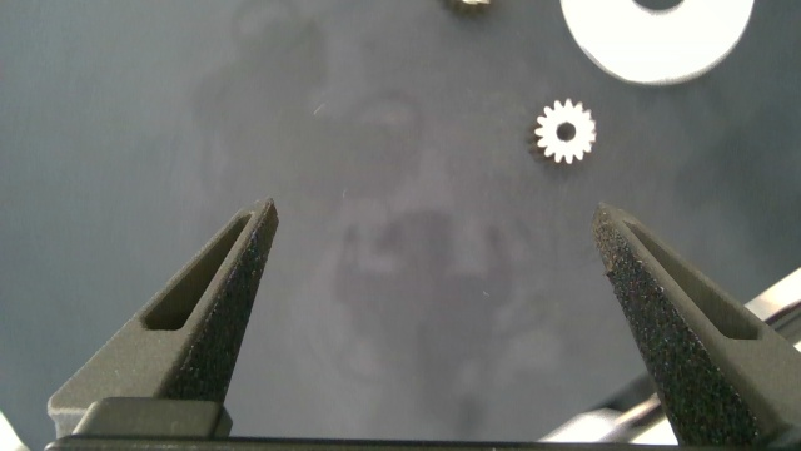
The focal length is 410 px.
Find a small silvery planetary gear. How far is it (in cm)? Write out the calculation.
Location: (563, 137)
Opposite edges: (544, 152), (586, 110)
Span in the image = sqrt((586 - 544)**2 + (152 - 110)**2) = 59 px
True span ~ 4.2 cm
Depth = focal length * true span / span in the image = 410 * 4.2 / 59 = 29.2 cm
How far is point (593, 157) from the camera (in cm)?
30.7
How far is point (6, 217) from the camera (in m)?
0.307
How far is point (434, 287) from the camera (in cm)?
31.4
